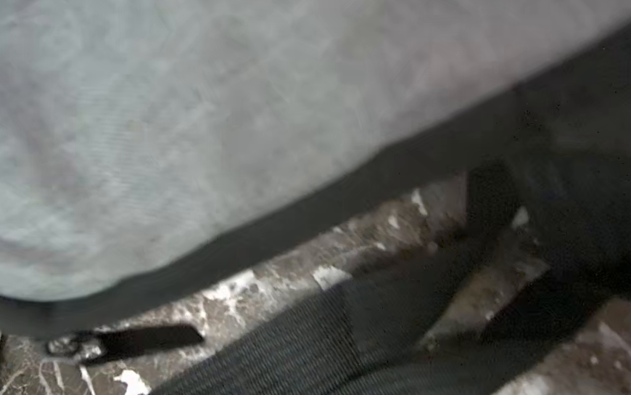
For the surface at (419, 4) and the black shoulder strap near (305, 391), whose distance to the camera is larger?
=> Of the surface at (419, 4) and the black shoulder strap near (305, 391), the camera is farther from the black shoulder strap near (305, 391).
